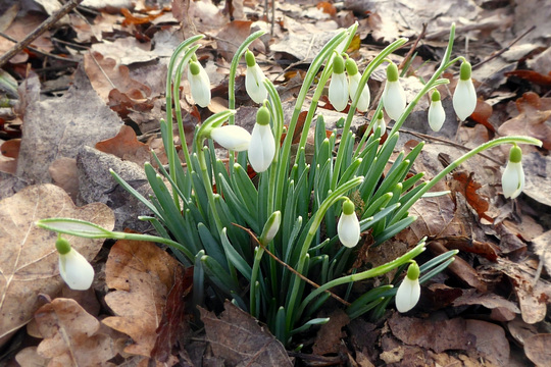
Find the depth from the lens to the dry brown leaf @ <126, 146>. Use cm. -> 32.4 cm
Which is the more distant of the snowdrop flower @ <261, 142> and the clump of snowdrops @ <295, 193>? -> the clump of snowdrops
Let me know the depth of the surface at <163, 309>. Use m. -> 0.253 m
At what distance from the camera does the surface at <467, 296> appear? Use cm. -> 27.5 cm
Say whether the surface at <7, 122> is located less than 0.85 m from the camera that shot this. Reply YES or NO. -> YES
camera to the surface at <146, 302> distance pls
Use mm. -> 251 mm
